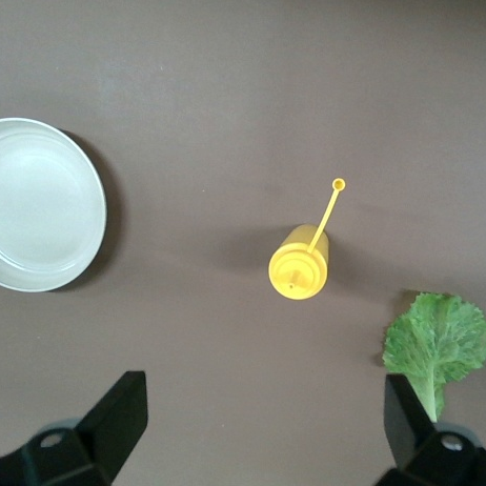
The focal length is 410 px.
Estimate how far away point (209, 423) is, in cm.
51.0
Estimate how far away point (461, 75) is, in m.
0.43
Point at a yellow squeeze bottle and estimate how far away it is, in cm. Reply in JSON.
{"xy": [299, 265], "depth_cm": 31.6}
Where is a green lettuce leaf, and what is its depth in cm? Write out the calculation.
Location: (442, 339)
Edge pixels: (398, 317), (467, 374)
Apparent size = √((467 - 398)² + (374 - 317)²) = 89 px
True size ≈ 10.4 cm
Depth = focal length · true size / apparent size = 410 · 10.4 / 89 = 47.9 cm
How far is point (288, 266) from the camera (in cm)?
31.7
